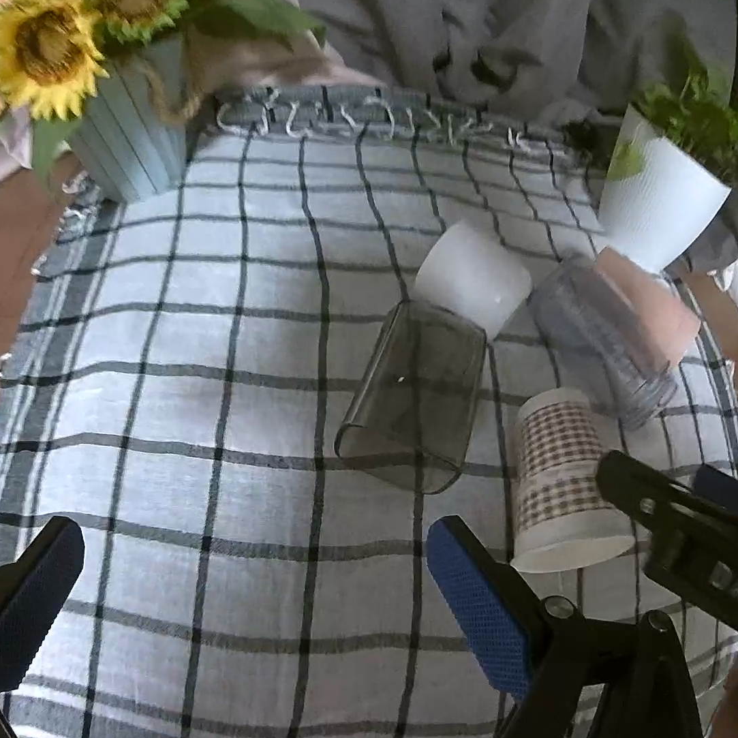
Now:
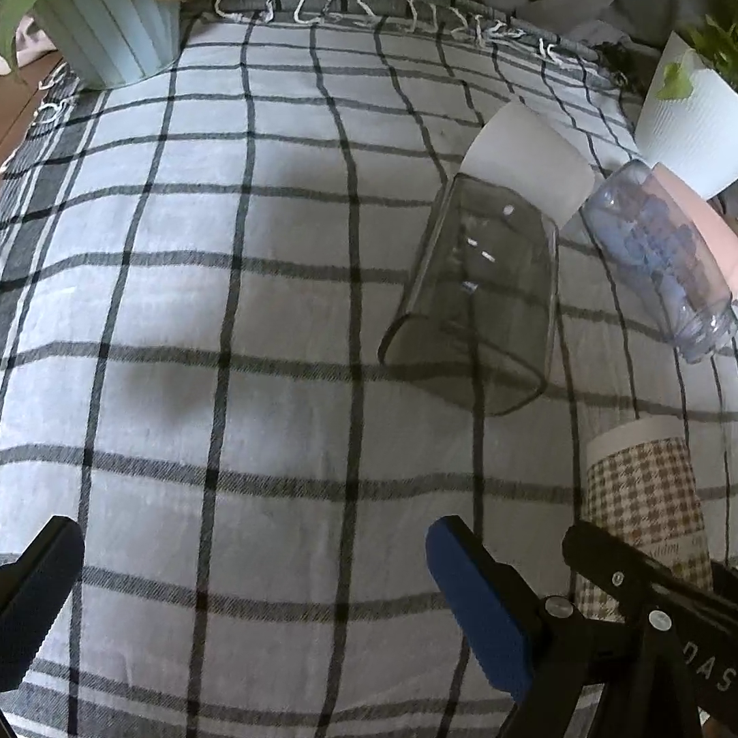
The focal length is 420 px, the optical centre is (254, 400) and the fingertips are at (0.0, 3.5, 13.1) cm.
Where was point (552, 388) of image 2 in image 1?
[485, 469]
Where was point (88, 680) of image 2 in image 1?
[102, 697]
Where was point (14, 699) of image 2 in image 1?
[37, 714]
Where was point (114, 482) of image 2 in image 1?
[131, 544]
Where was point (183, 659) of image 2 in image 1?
[180, 681]
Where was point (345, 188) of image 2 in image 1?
[318, 307]
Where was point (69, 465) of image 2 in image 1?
[96, 529]
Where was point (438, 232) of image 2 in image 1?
[382, 350]
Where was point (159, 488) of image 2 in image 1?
[166, 549]
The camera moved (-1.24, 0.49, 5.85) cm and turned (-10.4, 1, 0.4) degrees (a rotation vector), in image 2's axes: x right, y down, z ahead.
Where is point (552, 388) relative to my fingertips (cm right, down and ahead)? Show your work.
In image 1: (485, 469)
Lens distortion: too large to triangulate
Depth by eye ≈ 17.3 cm
Right of the camera ≈ 15.1 cm
Down from the camera ≈ -0.6 cm
From the fingertips = (right, down, depth) − fingertips = (15.1, -0.6, 17.3) − (0.0, 3.5, 13.1) = (15.1, -4.1, 4.2) cm
Between the fingers? no
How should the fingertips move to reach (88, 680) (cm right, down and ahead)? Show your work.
In image 1: (102, 697)
Lens distortion: too large to triangulate
Depth by eye ≈ 15.2 cm
Right of the camera ≈ -7.7 cm
Down from the camera ≈ 13.0 cm
From the fingertips = (right, down, depth) − fingertips = (-7.7, 13.0, 15.2) − (0.0, 3.5, 13.1) = (-7.7, 9.5, 2.1) cm
Between the fingers? no
